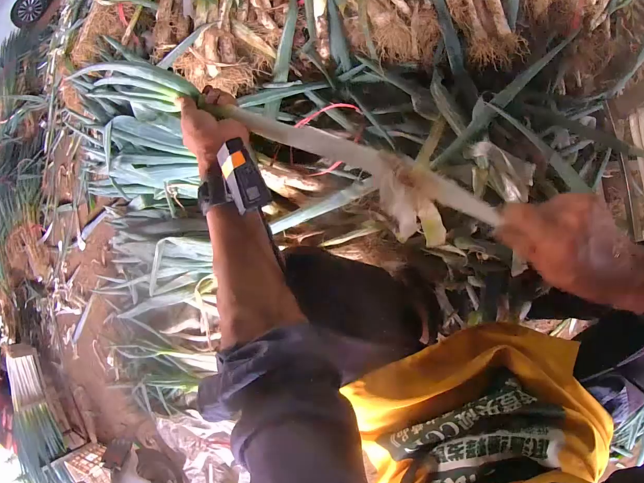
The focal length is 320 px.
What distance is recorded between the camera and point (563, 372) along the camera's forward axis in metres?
0.291

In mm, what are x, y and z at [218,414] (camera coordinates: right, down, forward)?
(-94, 144, 235)

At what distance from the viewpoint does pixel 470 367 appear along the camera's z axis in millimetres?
351

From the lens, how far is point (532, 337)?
1.198 feet

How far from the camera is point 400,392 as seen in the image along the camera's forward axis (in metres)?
0.351

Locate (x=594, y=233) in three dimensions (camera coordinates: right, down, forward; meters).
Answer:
(0.205, -0.007, 0.179)

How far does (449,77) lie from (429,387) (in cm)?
62.3

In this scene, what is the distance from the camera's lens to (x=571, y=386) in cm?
27.7

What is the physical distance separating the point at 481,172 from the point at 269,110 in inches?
19.68

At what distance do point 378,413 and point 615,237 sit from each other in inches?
13.20

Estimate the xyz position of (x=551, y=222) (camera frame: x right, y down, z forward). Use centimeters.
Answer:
(17.1, -1.5, 19.7)

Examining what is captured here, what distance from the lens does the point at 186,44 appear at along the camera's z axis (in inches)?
22.28

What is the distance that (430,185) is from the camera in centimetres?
27.0

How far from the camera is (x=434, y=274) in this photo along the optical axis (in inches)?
27.73

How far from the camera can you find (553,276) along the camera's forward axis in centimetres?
21.0

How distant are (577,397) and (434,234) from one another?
0.294 m

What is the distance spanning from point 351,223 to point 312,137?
394mm

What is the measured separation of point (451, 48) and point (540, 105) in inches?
11.85
